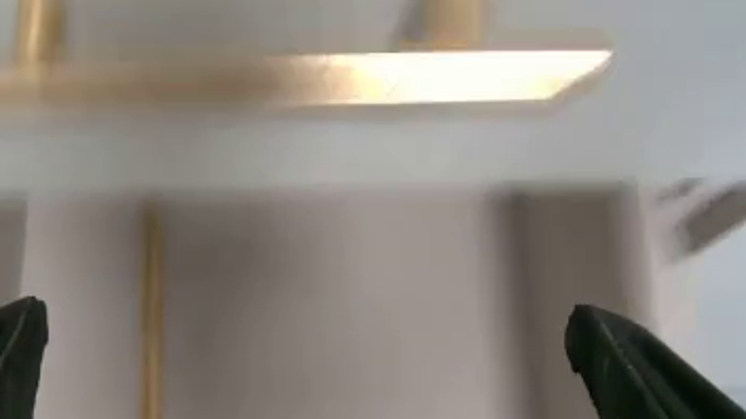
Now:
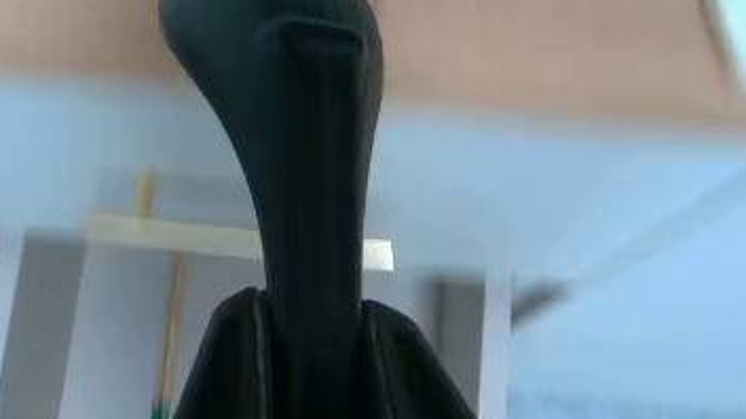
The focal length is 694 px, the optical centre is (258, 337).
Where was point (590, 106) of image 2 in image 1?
out of view
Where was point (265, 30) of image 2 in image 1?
moved
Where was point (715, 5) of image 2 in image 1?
out of view
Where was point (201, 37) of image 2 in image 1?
moved
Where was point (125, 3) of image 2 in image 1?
out of view
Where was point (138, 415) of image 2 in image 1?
out of view
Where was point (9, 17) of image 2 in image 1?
out of view
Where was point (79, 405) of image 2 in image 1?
out of view
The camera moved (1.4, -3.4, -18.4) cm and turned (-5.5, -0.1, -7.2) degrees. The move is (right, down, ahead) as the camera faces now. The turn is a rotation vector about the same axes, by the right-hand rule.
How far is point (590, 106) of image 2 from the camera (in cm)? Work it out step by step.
Same point in image 1: out of view, so can't triangulate
Depth ≈ 23.2 cm
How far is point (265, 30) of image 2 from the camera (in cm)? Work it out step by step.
Same point in image 1: it moved, so can't triangulate
Depth ≈ 12.4 cm
